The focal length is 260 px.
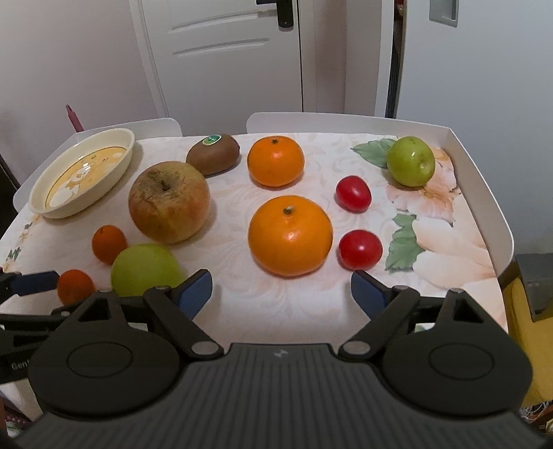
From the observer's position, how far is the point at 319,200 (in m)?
0.24

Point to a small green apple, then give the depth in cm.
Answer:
(411, 161), 22.4 cm

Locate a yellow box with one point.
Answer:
(532, 345)

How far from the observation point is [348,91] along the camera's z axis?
0.89m

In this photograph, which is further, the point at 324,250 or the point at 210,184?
the point at 210,184

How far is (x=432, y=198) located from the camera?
0.23 m

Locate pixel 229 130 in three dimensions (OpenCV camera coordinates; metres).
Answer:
(-0.272, -0.450, 1.298)

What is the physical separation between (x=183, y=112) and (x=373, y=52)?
46.37 inches

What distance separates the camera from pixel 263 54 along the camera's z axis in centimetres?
97.4

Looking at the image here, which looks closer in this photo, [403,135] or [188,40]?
[403,135]

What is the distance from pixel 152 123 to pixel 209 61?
909 mm

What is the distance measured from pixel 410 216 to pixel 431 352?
0.636 feet

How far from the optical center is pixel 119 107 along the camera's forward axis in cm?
96.0

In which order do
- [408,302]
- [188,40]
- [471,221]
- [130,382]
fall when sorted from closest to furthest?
[130,382]
[408,302]
[471,221]
[188,40]

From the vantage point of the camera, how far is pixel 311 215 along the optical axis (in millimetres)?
171

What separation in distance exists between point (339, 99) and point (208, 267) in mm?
1102

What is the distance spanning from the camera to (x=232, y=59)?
100.7 centimetres

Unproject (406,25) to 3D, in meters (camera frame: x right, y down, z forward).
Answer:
(0.168, -0.252, 0.242)

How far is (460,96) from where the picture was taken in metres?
0.29
